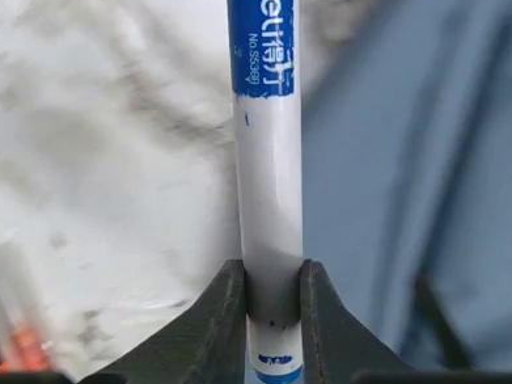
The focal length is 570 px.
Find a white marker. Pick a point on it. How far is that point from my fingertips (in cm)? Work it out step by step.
Where the fingertips would meet: pixel (274, 272), depth ≈ 14.9 cm
White marker: pixel (263, 3), depth ≈ 10.8 cm
Ahead = object depth − fingertip depth = 10.8 − 14.9 = -4.1 cm
Right of the fingertips ≈ 0.0 cm
Down from the fingertips ≈ -5.7 cm
Straight-line distance = √(ahead² + right² + down²) = √((-4.1)² + 0.0² + (-5.7)²) = 7.0 cm
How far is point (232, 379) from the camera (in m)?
0.10
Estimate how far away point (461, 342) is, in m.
0.23
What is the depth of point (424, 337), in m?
0.24
